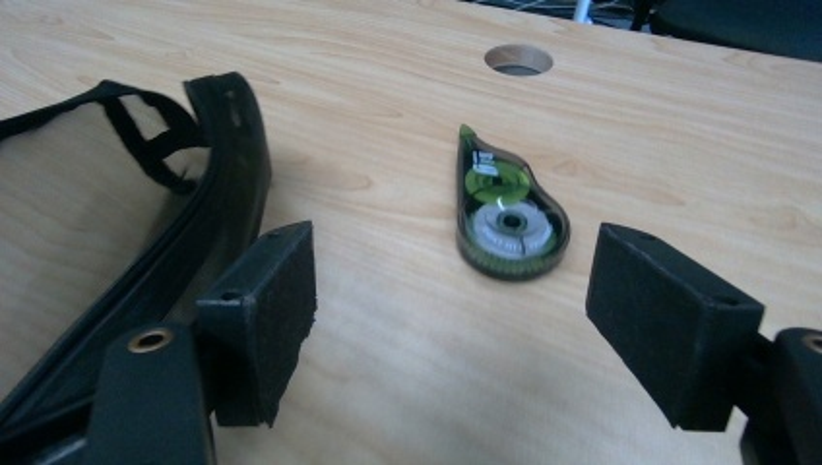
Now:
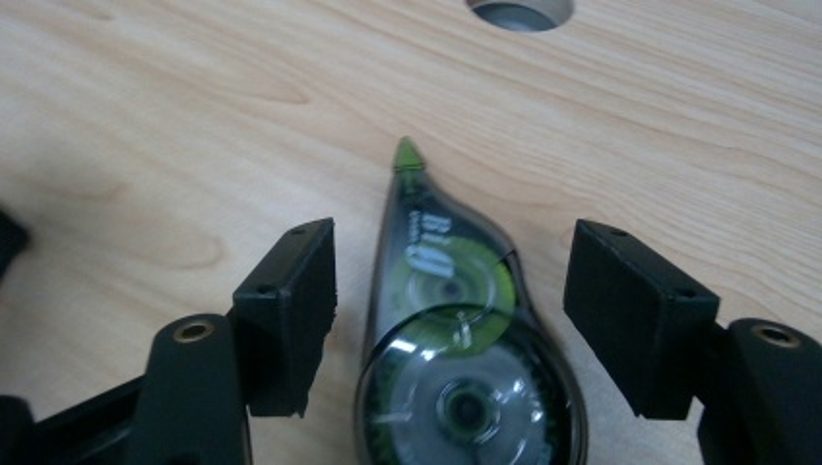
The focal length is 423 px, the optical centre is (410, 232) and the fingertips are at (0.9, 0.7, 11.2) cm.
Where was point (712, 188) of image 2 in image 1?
[640, 144]
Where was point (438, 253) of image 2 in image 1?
[489, 166]
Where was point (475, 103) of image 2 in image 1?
[498, 112]
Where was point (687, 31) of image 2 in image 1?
[623, 71]
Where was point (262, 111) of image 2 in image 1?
[377, 121]
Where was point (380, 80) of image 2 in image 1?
[442, 104]
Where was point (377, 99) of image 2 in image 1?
[441, 113]
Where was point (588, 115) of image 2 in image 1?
[565, 114]
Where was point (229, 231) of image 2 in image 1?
[372, 173]
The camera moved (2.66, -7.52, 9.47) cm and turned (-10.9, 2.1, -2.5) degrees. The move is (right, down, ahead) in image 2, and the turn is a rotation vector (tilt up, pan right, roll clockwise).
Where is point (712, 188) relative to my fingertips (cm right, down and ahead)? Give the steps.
Same point in image 1: (640, 144)
Lens distortion: small
Without the rotation = (640, 144) rotated by (10.9, -2.1, 2.5) degrees = (638, 69)
Parallax in y = 69 - 188 = -119 px
Pixels from centre = 69 - 232 = -163 px
Depth = (focal length * move down - pixels from centre * move ahead) / parallax = (423 * (-7.52) - (-163) * 9.47) / (-119) = (-3180.96 - (-1543.61)) / (-119) = -1637.35 / (-119) = 13.8 cm
Right of the camera: about 10.0 cm
Down from the camera: about -1.4 cm
Offset = (right, down, depth) - fingertips = (10.0, -1.4, 13.8) - (0.9, 0.7, 11.2) = (9.1, -2.1, 2.6) cm
Would closing now pinch that exact spot? no
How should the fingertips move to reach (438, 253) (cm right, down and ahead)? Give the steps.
Same point in image 1: (489, 166)
Lens distortion: small
Without the rotation = (489, 166) rotated by (10.9, -2.1, 2.5) degrees = (481, 84)
Parallax in y = 84 - 253 = -169 px
Pixels from centre = 84 - 232 = -148 px
Depth = (focal length * move down - pixels from centre * move ahead) / parallax = (423 * (-7.52) - (-148) * 9.47) / (-169) = (-3180.96 - (-1401.56)) / (-169) = -1779.4 / (-169) = 10.5 cm
Right of the camera = (x - centre x) * depth / focal length = (438 - 410) * 10.5 / 423 = 0.7 cm
Down from the camera = (y - centre y) * depth / focal length = (253 - 232) * 10.5 / 423 = 0.5 cm
Offset = (right, down, depth) - fingertips = (0.7, 0.5, 10.5) - (0.9, 0.7, 11.2) = (-0.2, -0.2, -0.7) cm
Would closing now pinch that exact spot? yes
